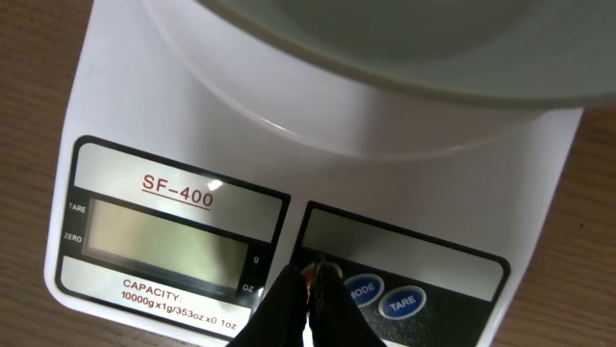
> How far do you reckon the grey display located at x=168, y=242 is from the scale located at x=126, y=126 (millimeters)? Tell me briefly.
Estimated: 38mm.
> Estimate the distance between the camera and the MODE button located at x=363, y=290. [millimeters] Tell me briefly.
Looks like 101mm.
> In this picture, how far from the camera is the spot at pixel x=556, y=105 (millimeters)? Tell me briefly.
The camera is 90mm from the spot at pixel x=556, y=105.
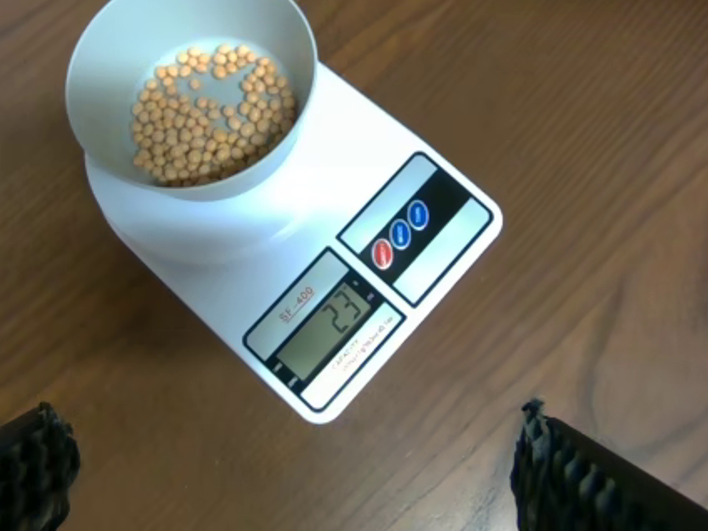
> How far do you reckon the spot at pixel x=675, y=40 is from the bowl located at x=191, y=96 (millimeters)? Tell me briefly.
Estimated: 290mm.
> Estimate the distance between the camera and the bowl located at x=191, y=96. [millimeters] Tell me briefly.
Looks like 284mm.
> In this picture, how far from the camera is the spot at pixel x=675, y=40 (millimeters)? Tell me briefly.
The camera is 342mm from the spot at pixel x=675, y=40.
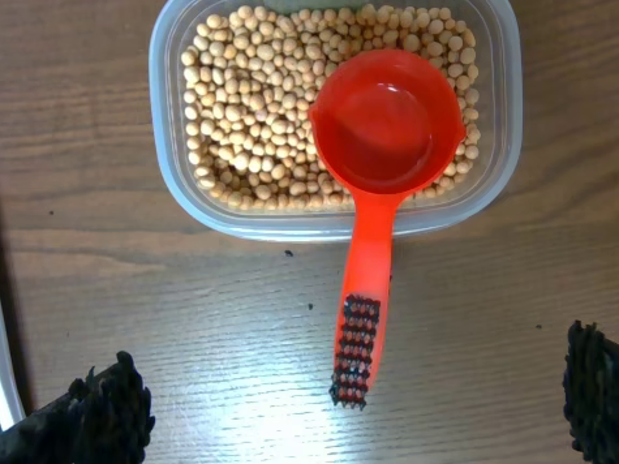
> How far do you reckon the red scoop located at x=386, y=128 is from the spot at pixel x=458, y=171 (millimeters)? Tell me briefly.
Estimated: 42mm.
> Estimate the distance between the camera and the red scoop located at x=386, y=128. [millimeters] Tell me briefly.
Looks like 191mm.
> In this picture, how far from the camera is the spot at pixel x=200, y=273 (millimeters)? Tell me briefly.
The camera is 269mm from the spot at pixel x=200, y=273.
